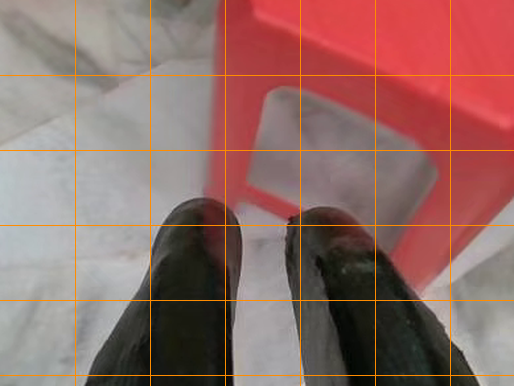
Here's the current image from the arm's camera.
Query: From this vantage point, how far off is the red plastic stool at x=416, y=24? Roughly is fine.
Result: About 376mm
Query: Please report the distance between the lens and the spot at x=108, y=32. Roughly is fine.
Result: About 895mm
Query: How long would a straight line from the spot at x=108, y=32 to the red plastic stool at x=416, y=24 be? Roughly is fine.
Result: About 647mm
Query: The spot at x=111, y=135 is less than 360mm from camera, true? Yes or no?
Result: No
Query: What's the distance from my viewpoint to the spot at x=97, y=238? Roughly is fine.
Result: About 775mm
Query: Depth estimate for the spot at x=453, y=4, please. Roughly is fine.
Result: About 382mm
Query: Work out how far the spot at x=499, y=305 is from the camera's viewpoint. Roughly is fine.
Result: About 744mm
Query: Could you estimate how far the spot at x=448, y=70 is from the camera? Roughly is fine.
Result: About 364mm
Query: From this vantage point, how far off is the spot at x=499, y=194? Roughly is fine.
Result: About 409mm
